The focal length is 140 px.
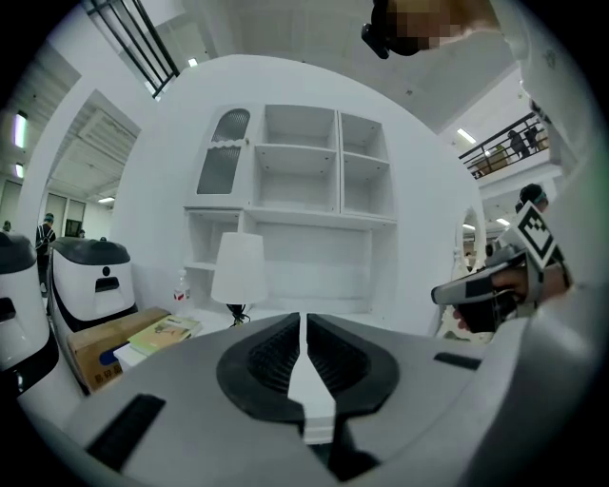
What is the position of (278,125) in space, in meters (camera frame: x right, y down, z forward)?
(-0.166, -0.762, 0.768)

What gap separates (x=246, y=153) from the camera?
57.4cm

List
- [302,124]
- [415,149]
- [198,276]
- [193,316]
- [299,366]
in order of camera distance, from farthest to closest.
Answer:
[415,149]
[302,124]
[198,276]
[193,316]
[299,366]

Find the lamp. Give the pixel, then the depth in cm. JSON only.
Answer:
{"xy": [239, 269], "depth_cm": 33.1}

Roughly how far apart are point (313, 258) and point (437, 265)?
1.02 meters

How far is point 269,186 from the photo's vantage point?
0.83 m

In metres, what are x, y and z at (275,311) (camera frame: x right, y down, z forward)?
(-0.156, 0.377, 0.733)

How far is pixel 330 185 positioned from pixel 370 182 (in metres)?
0.33

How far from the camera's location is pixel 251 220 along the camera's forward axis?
27.00 inches

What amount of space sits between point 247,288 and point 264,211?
14.43 inches

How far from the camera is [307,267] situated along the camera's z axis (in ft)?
2.67

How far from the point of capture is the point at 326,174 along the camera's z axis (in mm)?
804

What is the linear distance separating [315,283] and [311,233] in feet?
0.97

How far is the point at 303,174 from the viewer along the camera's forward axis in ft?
2.76

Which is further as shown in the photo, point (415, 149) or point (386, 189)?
point (415, 149)

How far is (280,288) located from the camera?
0.79m

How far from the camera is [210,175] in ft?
1.84
